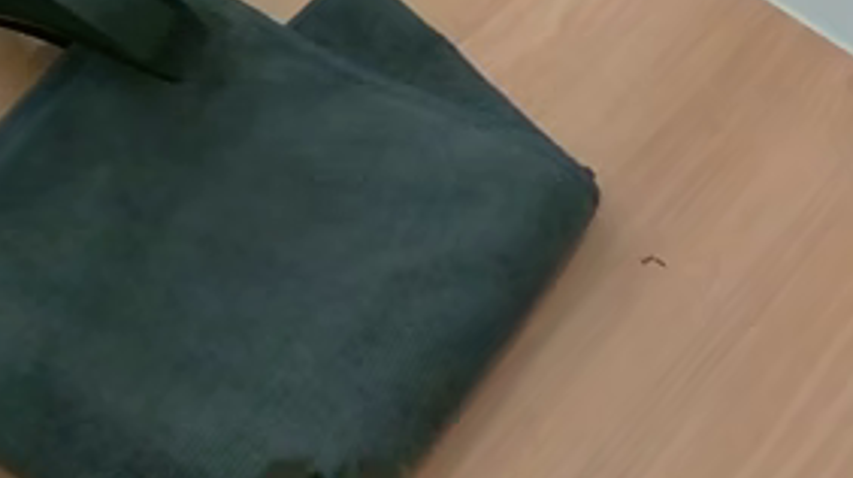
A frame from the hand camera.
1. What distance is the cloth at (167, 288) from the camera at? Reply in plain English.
The cloth at (167, 288) has a depth from the camera of 0.393 m.
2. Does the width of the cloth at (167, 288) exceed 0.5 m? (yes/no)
no
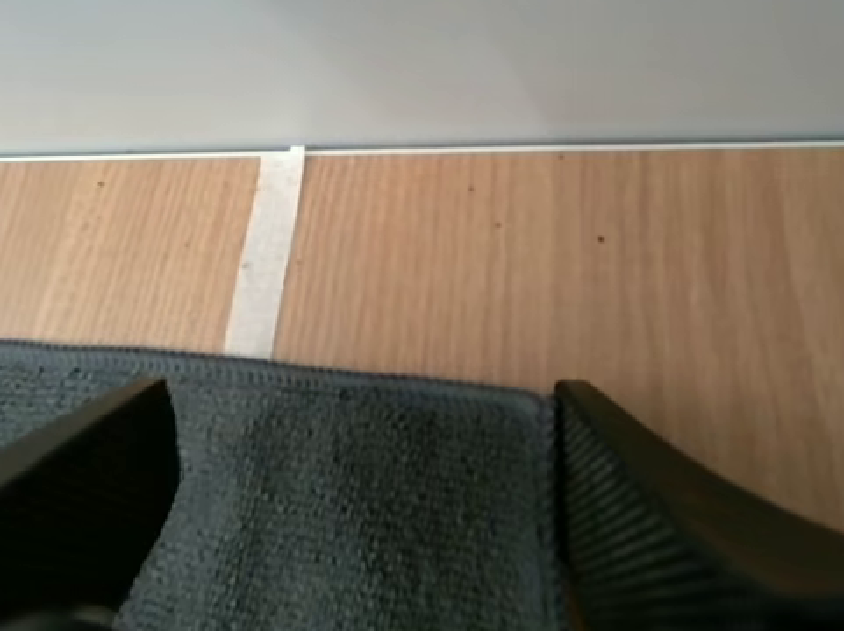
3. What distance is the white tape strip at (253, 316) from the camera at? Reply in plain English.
The white tape strip at (253, 316) has a depth from the camera of 0.147 m.
